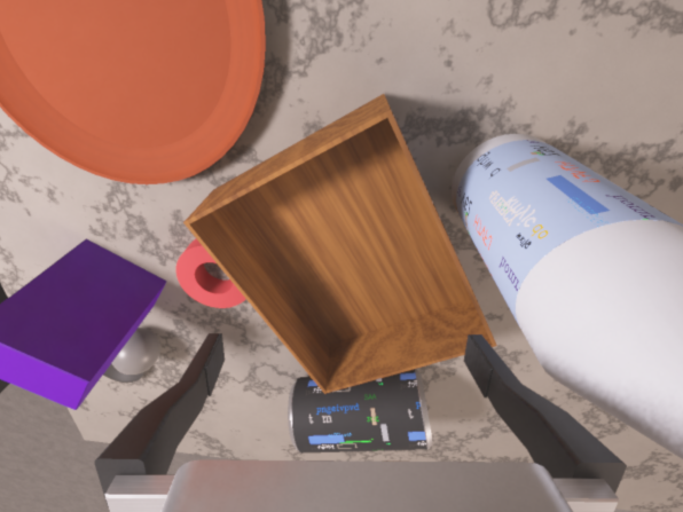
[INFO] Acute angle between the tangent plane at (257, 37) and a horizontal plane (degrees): 31°
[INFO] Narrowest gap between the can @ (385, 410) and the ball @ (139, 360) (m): 0.13 metres
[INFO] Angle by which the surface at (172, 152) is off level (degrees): 23°
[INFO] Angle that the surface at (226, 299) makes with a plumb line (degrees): 89°
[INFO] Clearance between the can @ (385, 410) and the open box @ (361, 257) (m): 0.02 metres
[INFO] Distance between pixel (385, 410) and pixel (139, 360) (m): 0.22 metres
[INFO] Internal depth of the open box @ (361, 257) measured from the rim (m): 0.05 metres
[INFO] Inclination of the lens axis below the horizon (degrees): 57°
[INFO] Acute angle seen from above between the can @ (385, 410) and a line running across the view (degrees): 12°
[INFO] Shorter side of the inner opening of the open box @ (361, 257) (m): 0.13 metres
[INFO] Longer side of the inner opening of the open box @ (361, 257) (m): 0.17 metres
